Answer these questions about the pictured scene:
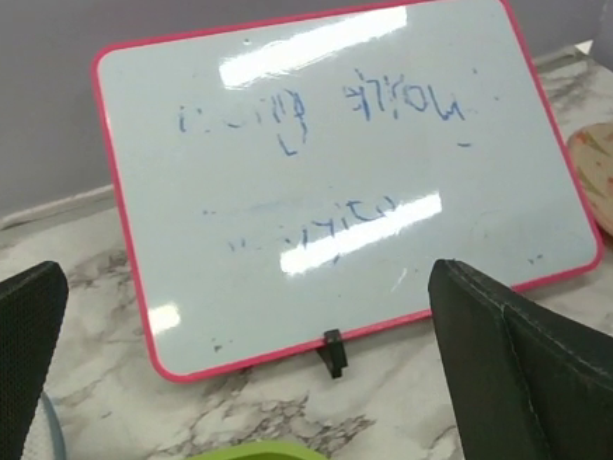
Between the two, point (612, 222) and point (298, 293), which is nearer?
point (298, 293)

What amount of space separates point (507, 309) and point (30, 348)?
0.313 ft

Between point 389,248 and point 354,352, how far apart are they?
0.095 meters

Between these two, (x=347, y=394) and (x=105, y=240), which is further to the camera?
(x=105, y=240)

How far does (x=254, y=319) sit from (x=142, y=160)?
0.536ft

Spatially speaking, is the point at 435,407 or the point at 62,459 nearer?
the point at 62,459

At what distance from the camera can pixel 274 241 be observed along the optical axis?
0.516 m

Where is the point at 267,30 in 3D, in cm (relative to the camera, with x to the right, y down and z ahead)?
(-3.7, -18.7, 55.8)

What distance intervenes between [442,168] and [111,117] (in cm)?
29.9

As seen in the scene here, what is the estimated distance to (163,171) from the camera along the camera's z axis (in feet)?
1.674

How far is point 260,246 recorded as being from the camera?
0.513 metres

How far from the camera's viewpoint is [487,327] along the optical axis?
0.381 ft

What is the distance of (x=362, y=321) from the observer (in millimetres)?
515

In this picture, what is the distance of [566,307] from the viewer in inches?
22.57

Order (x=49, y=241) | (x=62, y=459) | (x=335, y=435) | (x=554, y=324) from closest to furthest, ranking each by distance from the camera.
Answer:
(x=554, y=324)
(x=62, y=459)
(x=335, y=435)
(x=49, y=241)

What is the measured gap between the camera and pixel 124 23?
55.7 centimetres

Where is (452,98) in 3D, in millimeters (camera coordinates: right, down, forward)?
(138, -126, 582)

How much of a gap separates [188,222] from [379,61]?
0.238m

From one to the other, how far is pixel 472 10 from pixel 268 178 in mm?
278

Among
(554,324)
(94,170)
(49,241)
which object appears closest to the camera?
(554,324)

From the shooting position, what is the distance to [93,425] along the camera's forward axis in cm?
48.5

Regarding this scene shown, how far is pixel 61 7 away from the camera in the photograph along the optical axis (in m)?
0.520

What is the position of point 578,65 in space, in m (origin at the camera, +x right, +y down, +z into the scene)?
(0.377, -0.230, 0.849)
